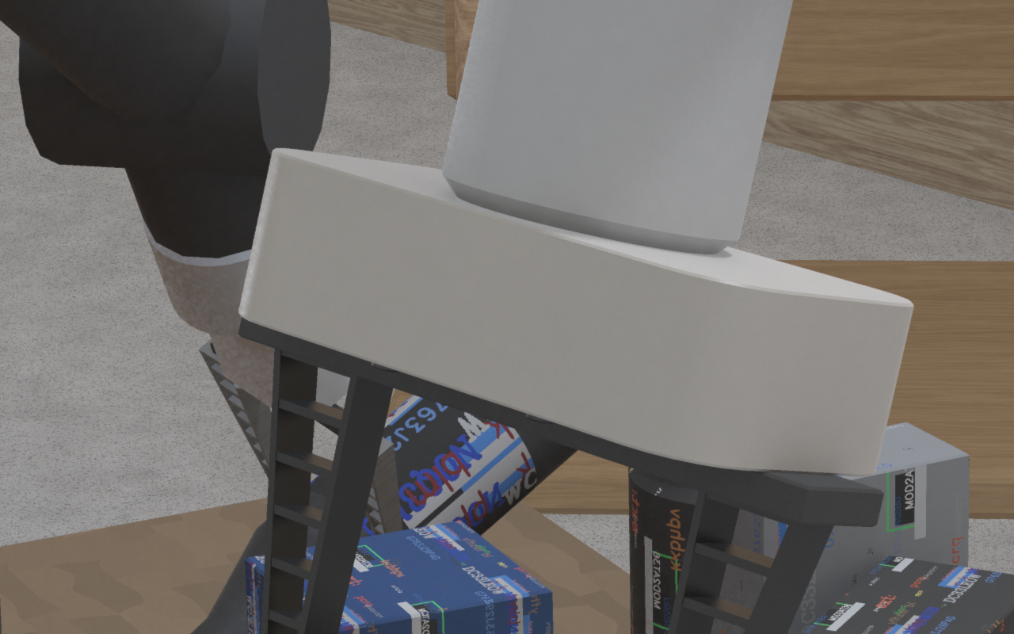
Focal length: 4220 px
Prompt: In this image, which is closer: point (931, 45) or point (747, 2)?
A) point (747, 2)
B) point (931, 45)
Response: A

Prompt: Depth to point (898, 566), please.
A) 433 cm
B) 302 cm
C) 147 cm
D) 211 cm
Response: C

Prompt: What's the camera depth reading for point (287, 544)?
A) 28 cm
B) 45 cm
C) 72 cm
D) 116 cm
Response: C

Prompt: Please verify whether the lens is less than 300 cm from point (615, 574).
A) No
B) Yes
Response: B

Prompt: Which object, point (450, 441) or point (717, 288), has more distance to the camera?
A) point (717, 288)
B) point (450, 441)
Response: B

